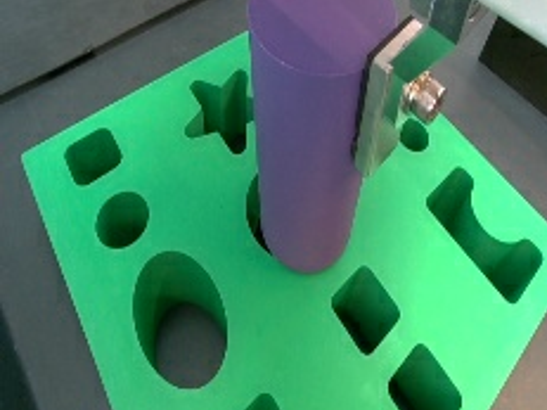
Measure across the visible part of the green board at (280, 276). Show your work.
Real span ≈ 24.1 cm
Edge pixels: (90, 346), (512, 192)
Span in the image = √((512 − 90)² + (346 − 192)²) = 449 px
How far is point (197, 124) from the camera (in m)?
0.239
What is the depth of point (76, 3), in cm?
30.8
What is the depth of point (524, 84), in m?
0.345
